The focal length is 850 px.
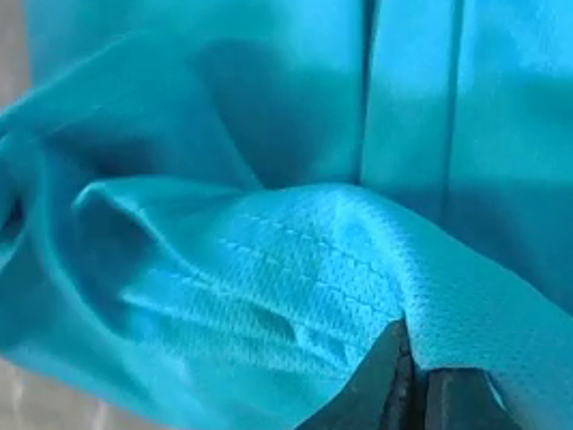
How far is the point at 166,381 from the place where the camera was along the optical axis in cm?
21.1

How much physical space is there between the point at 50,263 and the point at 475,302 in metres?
0.112

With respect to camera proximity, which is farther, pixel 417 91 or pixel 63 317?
pixel 63 317

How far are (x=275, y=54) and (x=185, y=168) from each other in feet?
0.122

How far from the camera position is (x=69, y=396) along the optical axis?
0.312 meters

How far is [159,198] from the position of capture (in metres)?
0.202

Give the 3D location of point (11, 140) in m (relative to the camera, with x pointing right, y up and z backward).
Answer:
(-0.063, 0.017, -0.215)

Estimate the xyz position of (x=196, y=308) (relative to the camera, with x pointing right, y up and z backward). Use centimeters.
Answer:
(-1.9, -2.1, -19.5)

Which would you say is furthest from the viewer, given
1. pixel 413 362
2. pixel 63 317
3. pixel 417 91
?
pixel 63 317

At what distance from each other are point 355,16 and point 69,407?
0.181 meters

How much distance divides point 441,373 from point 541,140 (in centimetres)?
9.4

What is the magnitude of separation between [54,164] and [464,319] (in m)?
0.118

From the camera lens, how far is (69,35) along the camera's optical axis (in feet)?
0.857

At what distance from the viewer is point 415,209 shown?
0.207m

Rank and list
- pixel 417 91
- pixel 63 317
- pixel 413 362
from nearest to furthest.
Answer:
pixel 413 362 < pixel 417 91 < pixel 63 317

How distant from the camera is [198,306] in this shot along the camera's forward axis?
0.194 m

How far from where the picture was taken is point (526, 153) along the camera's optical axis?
0.193 metres

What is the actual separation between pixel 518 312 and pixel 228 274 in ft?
0.220

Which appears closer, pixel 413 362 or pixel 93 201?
pixel 413 362

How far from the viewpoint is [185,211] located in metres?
0.199

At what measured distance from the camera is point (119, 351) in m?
0.213

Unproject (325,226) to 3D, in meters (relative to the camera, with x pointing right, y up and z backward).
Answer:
(0.008, -0.002, -0.173)

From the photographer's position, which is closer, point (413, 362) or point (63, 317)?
point (413, 362)
